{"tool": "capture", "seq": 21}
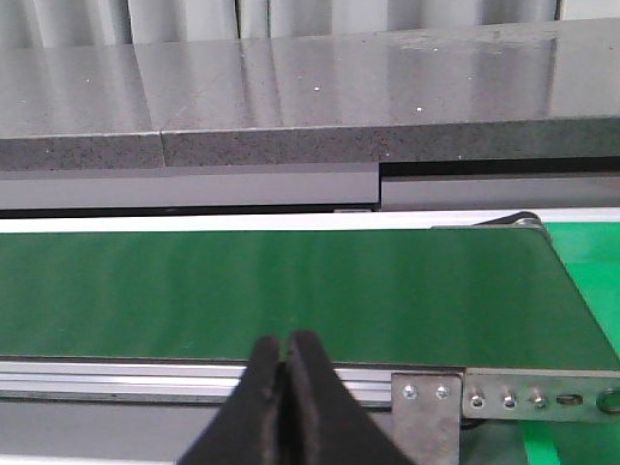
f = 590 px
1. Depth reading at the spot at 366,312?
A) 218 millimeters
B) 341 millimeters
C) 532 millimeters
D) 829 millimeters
B
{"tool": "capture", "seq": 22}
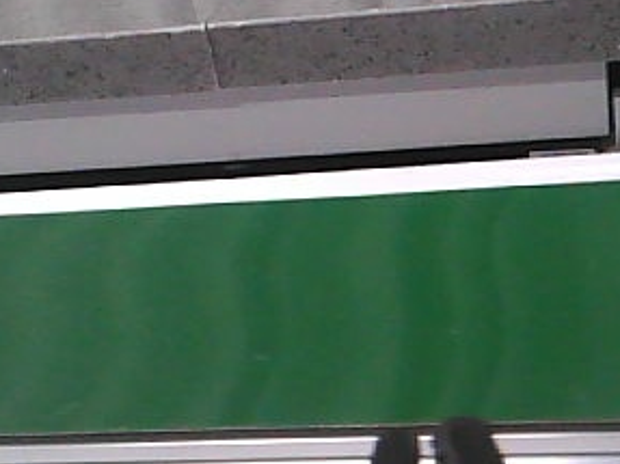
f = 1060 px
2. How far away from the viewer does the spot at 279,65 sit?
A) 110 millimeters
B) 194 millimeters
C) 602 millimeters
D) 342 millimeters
C
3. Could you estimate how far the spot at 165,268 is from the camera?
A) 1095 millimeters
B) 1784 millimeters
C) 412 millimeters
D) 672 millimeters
C
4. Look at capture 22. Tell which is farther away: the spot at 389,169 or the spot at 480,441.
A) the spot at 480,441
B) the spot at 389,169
B
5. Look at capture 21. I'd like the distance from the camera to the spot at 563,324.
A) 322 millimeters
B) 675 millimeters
A
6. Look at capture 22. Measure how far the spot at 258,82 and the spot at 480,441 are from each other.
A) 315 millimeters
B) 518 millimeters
B
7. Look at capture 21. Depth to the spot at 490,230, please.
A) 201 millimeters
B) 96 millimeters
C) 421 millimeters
C
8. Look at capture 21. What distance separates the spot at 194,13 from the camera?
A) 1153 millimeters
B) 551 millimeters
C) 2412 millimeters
A
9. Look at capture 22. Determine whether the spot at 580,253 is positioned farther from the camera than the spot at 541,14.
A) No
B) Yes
A
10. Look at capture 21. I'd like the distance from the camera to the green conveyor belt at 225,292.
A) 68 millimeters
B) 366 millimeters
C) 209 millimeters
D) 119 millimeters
B
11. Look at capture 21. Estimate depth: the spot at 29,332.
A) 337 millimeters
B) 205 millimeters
A
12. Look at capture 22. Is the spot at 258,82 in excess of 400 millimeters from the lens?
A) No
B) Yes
B
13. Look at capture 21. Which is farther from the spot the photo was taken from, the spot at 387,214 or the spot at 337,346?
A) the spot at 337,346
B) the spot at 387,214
B
